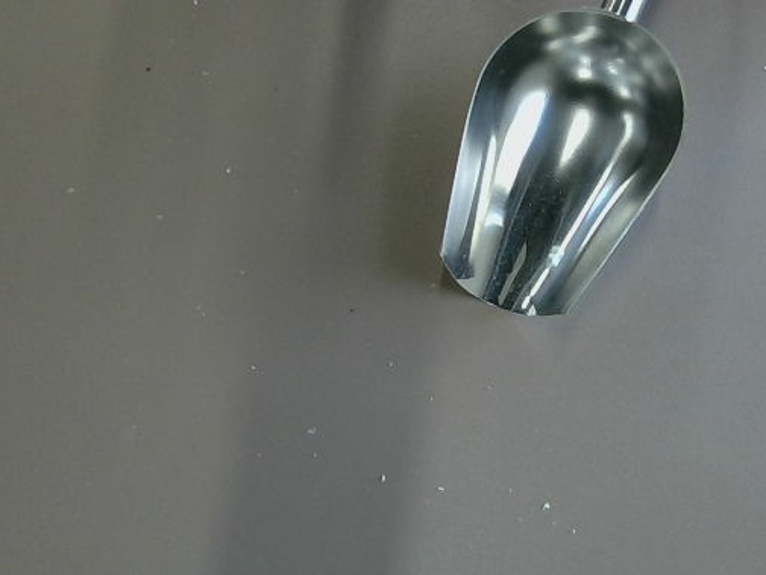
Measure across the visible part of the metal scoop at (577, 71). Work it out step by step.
True size ≈ 9.2 cm
Edges: (500, 46), (682, 107)
Apparent size = √((682 - 500)² + (107 - 46)²) = 192 px
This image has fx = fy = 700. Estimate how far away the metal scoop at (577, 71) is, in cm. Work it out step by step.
Depth = focal length · true size / apparent size = 700 · 9.2 / 192 = 33.5 cm
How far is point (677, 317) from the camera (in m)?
0.35
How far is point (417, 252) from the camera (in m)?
0.36
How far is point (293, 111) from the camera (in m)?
0.37
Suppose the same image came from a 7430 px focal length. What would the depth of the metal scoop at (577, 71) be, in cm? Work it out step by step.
Depth = focal length · true size / apparent size = 7430 · 9.2 / 192 = 356.0 cm
